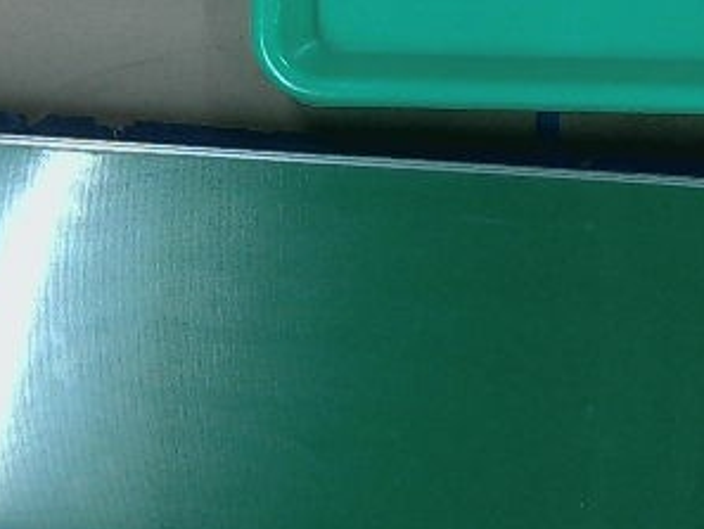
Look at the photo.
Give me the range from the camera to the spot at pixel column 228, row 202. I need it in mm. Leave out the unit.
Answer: 412
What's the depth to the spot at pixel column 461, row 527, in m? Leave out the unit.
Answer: 0.428
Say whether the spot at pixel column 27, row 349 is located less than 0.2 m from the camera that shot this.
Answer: No
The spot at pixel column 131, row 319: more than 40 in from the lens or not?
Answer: No
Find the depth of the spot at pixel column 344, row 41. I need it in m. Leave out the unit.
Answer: 0.460
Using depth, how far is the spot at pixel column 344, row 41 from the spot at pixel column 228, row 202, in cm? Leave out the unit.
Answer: 9.5
